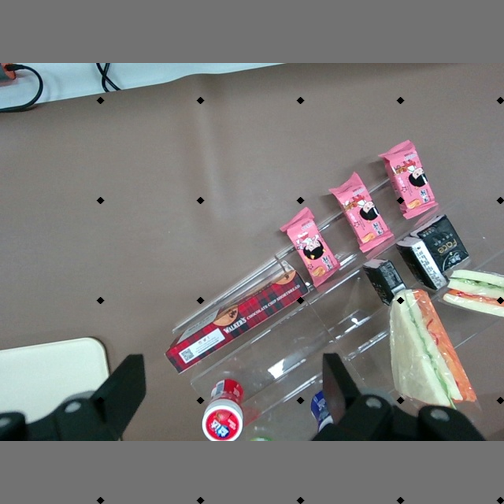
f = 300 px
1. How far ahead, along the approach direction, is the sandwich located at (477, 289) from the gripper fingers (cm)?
23.2cm.
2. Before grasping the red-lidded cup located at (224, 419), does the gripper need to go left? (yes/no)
Yes.
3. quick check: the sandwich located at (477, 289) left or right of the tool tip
Right.
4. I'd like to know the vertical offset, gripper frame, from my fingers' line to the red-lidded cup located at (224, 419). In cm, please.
Down 20.2cm.
